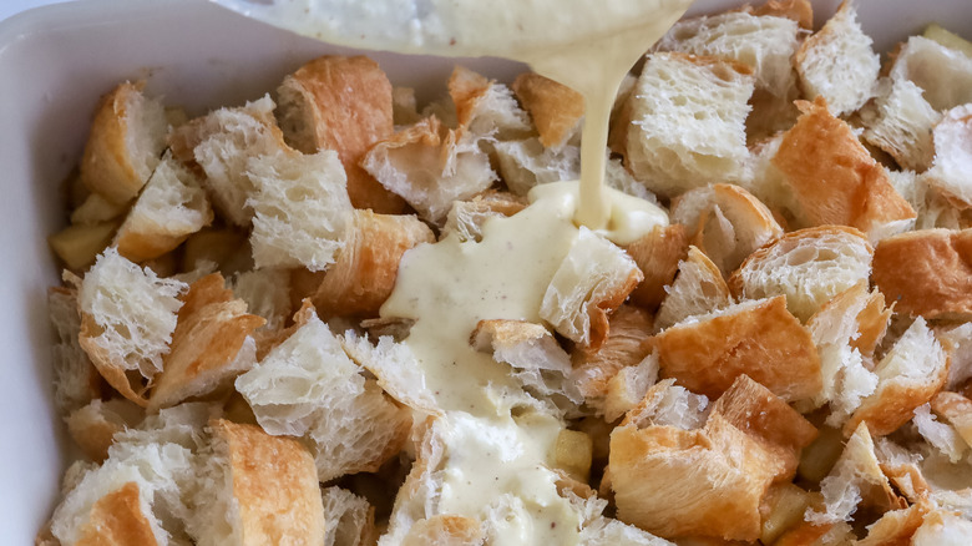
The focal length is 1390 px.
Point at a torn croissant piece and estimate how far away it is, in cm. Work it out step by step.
Location: (704, 466)
Edges: (614, 499), (811, 426)
Apparent span = sqrt((811 - 614)**2 + (499 - 426)**2) = 210 px
Physical span ~ 5.0 cm
Distance = focal length * physical span / apparent span = 1390 * 5.0 / 210 = 33.1 cm
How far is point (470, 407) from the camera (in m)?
0.352
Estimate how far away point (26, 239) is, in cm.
35.3
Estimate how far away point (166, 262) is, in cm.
37.2
